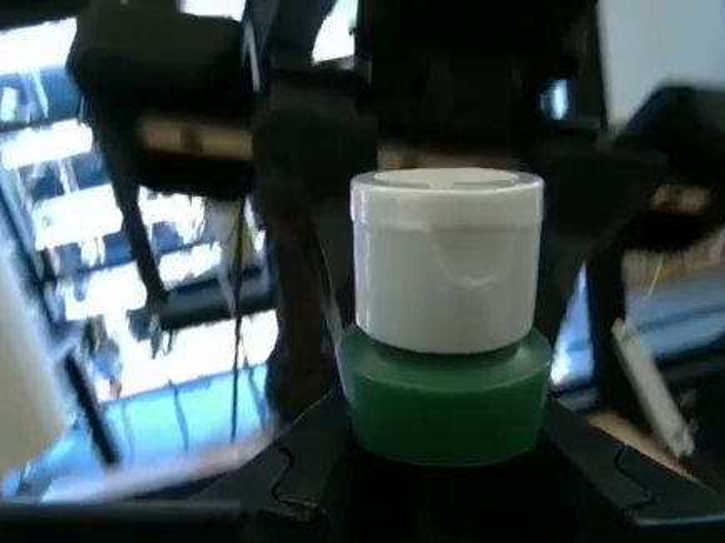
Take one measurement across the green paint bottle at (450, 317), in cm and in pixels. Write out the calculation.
Actual size ≈ 2.5 cm
Edge pixels: (357, 317), (532, 317)
Size in pixels = 532 − 357 = 175 px
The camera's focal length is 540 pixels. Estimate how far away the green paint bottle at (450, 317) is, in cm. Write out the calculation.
Distance from the camera = focal length × actual size ÷ size in pixels = 540 × 2.5 ÷ 175 = 7.7 cm
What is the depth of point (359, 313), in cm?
8.1
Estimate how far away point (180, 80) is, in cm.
14.1
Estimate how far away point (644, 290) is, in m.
3.359
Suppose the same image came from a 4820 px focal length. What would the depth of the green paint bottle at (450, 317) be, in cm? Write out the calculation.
Distance from the camera = focal length × actual size ÷ size in pixels = 4820 × 2.5 ÷ 175 = 68.9 cm
